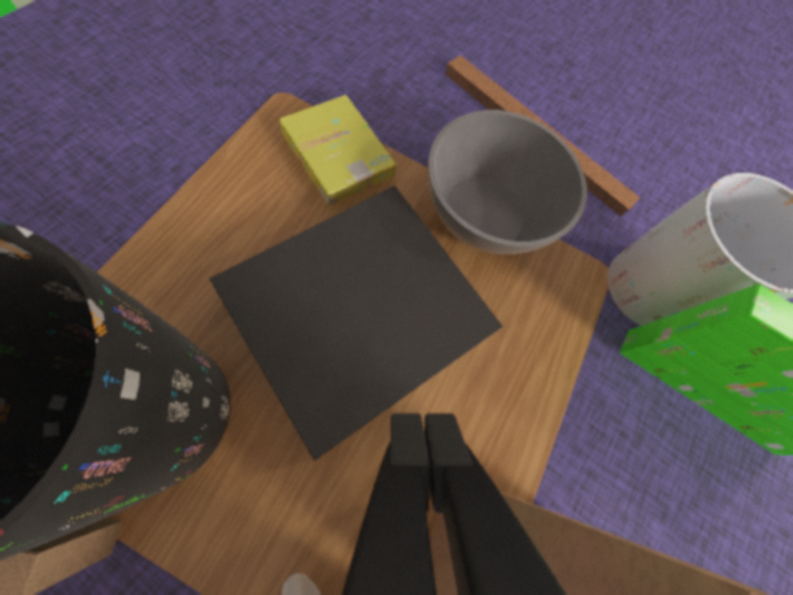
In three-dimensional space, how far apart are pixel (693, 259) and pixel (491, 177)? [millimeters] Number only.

161

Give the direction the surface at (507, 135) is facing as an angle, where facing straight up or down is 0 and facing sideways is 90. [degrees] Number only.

72

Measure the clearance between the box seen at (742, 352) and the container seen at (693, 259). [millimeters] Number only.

4

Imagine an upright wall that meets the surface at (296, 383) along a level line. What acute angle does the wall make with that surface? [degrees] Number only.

90

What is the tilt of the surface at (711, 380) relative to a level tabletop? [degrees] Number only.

90

